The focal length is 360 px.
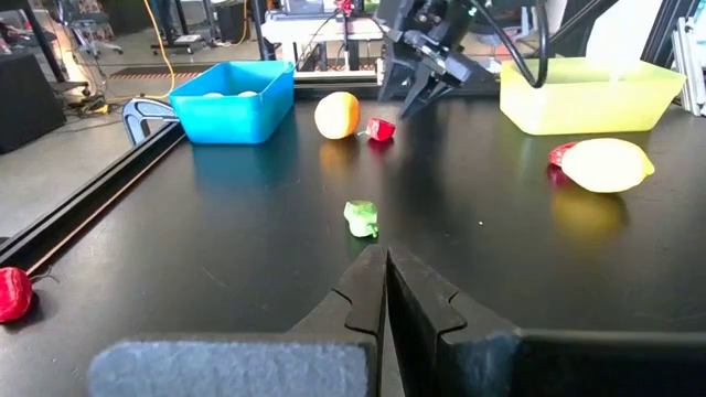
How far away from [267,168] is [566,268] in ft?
0.990

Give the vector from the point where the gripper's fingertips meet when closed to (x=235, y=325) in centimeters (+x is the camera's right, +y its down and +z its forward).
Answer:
(-8.6, 5.9, 11.5)

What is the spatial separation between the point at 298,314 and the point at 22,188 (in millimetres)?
2560

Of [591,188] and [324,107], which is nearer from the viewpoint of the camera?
[591,188]

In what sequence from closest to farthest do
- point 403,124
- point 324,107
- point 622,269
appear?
point 622,269
point 324,107
point 403,124

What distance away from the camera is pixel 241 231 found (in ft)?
1.008

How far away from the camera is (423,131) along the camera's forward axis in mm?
465

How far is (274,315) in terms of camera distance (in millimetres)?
230

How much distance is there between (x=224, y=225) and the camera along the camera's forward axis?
0.314 meters

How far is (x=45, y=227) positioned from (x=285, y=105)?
319 mm

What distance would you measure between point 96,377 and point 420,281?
0.193 ft

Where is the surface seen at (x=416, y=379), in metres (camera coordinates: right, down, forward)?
(0.013, 0.037, 0.073)

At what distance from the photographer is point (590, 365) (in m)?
0.035

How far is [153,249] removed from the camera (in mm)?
291

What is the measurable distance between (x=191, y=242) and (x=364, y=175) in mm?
177

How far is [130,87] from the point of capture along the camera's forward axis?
10.790ft

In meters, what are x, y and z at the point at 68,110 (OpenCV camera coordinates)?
(-2.455, -0.778, 3.030)

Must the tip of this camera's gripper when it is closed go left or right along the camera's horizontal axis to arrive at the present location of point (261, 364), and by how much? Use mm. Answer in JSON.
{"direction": "left", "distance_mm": 19}

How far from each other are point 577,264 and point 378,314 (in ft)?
0.822

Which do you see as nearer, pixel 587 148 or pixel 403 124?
pixel 587 148

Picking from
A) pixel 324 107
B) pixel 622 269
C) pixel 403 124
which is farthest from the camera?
pixel 403 124

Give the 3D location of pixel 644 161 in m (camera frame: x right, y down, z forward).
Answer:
(0.248, -0.034, 0.303)

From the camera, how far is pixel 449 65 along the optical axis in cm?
35.9

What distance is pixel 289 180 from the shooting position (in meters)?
0.375

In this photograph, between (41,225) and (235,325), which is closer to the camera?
(235,325)

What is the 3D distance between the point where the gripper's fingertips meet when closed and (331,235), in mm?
189

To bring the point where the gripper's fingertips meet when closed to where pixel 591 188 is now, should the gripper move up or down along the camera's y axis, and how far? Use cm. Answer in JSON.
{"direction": "up", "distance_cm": 3.1}
